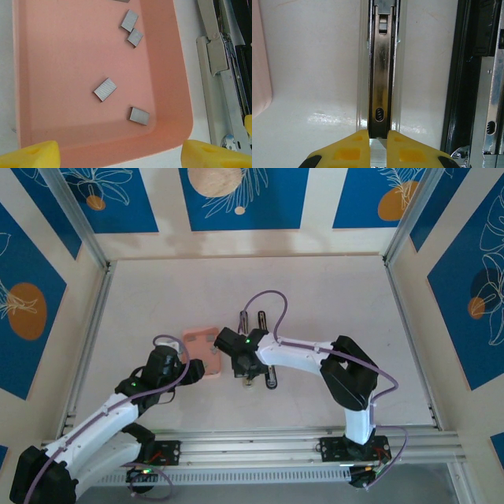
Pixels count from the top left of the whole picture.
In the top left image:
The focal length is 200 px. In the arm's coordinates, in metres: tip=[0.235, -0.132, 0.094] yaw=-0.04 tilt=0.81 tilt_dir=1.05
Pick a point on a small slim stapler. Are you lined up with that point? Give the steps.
Small slim stapler: at (212, 53)
Going straight down, the gripper lands at: (79, 140)
Offset right in the picture ≈ 0.142 m
Offset up in the picture ≈ 0.091 m
Picture right, in the arm's axes = (cos(yaw), sin(yaw)) = (cos(-0.04), sin(-0.04)) = (0.999, -0.040)
Picture up, in the arm's axes = (-sin(yaw), cos(yaw)) = (0.040, 0.999)
Move = offset right * picture right + offset up * picture up = 0.142 * (0.999, -0.040) + 0.091 * (0.040, 0.999) = (0.145, 0.085) m
New position = tip + move = (0.235, -0.132) + (0.145, 0.085) = (0.380, -0.047) m
Length of the move = sqrt(0.145^2 + 0.085^2) = 0.168 m
Lined up (within 0.02 m)? 0.168 >= 0.02, so no
